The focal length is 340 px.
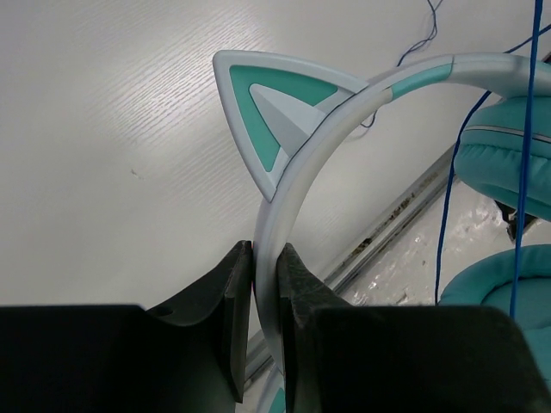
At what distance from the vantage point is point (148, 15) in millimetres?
306

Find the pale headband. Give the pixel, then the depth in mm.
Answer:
(297, 185), 117 mm

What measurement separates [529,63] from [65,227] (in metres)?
0.323

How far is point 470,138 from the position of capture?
0.143 meters

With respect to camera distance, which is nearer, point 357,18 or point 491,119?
point 491,119

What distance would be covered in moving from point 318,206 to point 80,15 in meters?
0.276

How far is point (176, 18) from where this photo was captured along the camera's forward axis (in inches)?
12.34

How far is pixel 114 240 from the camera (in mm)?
294

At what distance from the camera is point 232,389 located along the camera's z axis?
0.281 feet

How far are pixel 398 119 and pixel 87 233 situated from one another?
334 mm

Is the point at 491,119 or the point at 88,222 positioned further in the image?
the point at 88,222

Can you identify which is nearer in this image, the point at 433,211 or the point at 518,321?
the point at 518,321

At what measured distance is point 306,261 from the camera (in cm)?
34.2

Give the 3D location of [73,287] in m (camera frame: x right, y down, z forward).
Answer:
(-0.174, 0.065, 0.284)

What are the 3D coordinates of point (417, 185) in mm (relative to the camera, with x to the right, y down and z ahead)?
(158, -29, 380)

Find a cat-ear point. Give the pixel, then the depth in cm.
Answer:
[271, 108], 11.2 cm

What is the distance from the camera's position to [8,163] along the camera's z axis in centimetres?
27.3

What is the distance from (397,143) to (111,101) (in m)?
0.292

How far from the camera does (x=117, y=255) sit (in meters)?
0.294

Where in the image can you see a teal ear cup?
(508, 163)
